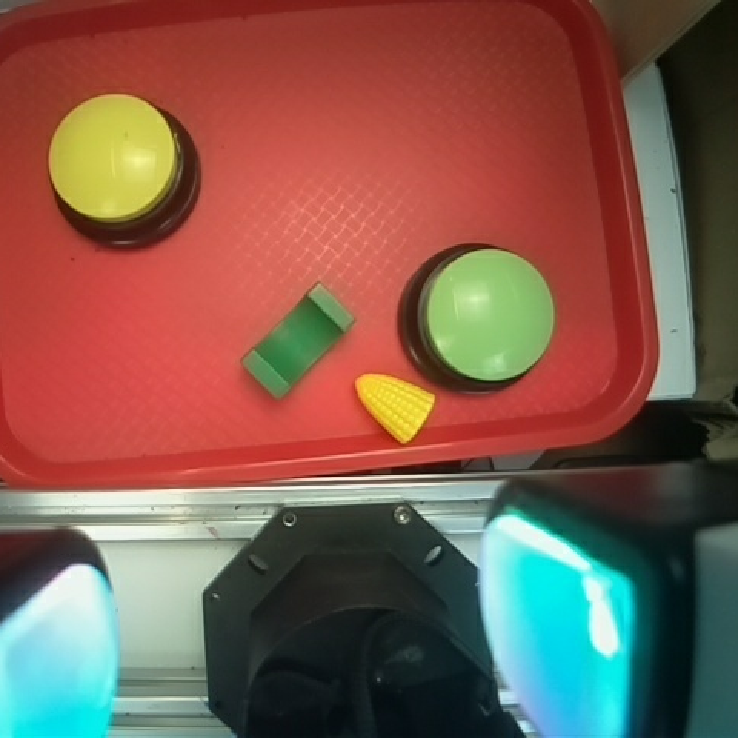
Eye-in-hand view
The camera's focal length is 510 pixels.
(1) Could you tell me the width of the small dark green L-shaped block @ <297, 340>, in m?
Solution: 0.030
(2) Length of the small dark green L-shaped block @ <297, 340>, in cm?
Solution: 6.0
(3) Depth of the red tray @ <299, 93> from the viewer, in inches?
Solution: 12.0
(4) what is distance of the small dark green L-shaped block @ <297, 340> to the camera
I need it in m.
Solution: 0.286
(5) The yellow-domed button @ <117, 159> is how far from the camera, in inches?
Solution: 10.5
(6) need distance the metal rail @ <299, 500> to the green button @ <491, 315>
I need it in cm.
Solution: 14.5
